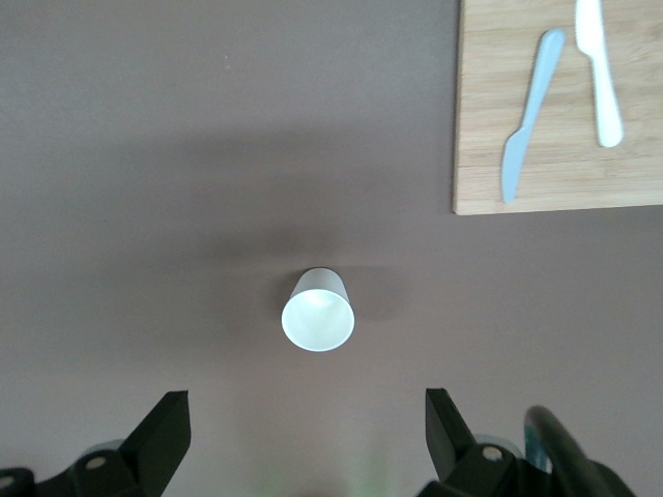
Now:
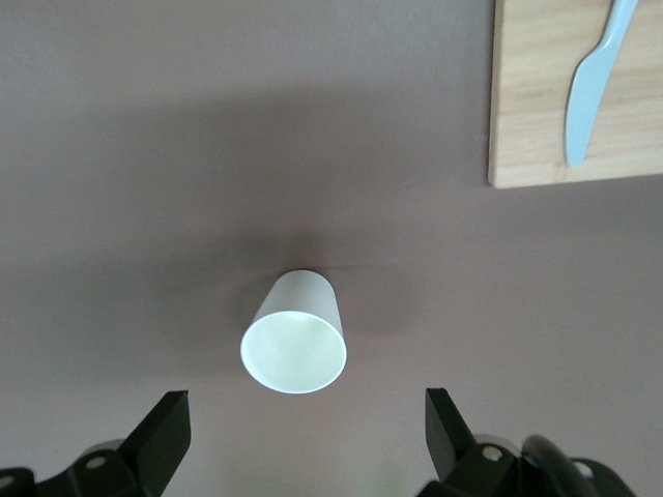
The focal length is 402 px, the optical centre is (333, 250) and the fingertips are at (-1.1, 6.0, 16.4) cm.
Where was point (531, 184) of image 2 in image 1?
[481, 213]
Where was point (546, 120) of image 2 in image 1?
[489, 172]
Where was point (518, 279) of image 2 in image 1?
[477, 281]
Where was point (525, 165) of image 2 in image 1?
[476, 200]
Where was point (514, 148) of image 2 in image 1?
[469, 189]
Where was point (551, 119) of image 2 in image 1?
[492, 171]
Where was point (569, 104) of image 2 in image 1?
[503, 163]
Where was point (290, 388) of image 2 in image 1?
[315, 348]
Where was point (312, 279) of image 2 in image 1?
[329, 273]
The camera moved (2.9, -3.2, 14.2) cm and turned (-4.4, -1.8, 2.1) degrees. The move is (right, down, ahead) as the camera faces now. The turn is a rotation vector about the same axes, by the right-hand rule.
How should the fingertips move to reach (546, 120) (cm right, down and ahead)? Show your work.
In image 1: (489, 172)
Lens distortion: small
Without the rotation = (489, 172) rotated by (4.4, 1.8, -2.1) degrees = (503, 132)
Parallax in x = 503 − 546 = -43 px
Pixels from centre = 503 − 333 = 170 px
Depth = (focal length × move right − pixels from centre × move ahead) ÷ parallax = (402 × 2.9 − 170 × 14.2) ÷ (-43) = (1165.8 − 2414) ÷ (-43) = -1248.2 ÷ (-43) = 29.0 cm
Right of the camera ≈ 15.5 cm
Down from the camera ≈ -9.5 cm
Offset = (right, down, depth) − fingertips = (15.5, -9.5, 29.0) − (-1.1, 6.0, 16.4) = (16.6, -15.5, 12.6) cm
If I closed now, would that point be between the fingertips? no
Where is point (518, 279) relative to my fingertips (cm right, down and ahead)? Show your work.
In image 1: (477, 281)
Lens distortion: small
Without the rotation = (477, 281) rotated by (4.4, 1.8, -2.1) degrees = (492, 245)
Parallax in y = 245 − 279 = -34 px
Pixels from centre = 245 − 250 = -5 px
Depth = (focal length × move down − pixels from centre × move ahead) ÷ parallax = (402 × (-3.2) − (-5) × 14.2) ÷ (-34) = (-1286.4 − (-71)) ÷ (-34) = -1215.4 ÷ (-34) = 35.7 cm
Right of the camera = (x − centre x) × depth ÷ focal length = (518 − 333) × 35.7 ÷ 402 = 16.4 cm
Down from the camera = (y − centre y) × depth ÷ focal length = (279 − 250) × 35.7 ÷ 402 = 2.6 cm
Offset = (right, down, depth) − fingertips = (16.4, 2.6, 35.7) − (-1.1, 6.0, 16.4) = (17.5, -3.4, 19.3) cm
If I closed now, would that point be between the fingertips? no
